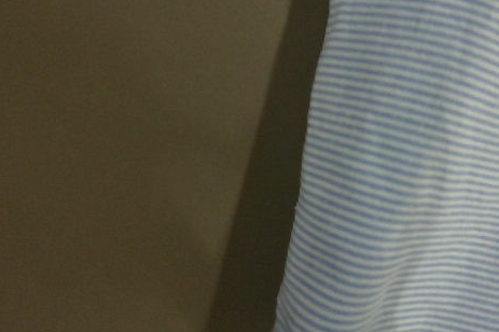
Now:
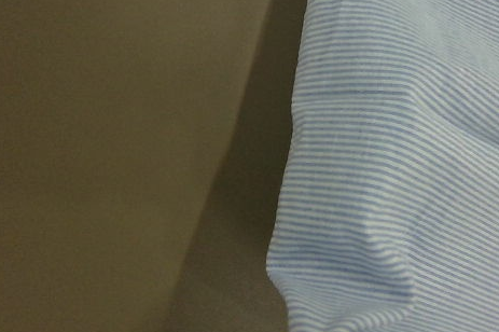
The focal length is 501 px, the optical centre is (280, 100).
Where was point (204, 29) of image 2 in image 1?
out of view
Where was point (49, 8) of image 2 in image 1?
out of view
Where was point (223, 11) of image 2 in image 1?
out of view
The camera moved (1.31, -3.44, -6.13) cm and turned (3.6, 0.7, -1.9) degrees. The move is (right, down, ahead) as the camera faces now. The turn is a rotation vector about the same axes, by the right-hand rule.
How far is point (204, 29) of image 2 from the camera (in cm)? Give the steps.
Match in image 1: out of view, so can't triangulate
Depth ~ 21.7 cm
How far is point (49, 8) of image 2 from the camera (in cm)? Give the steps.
Match in image 1: out of view, so can't triangulate
Depth ~ 20.5 cm
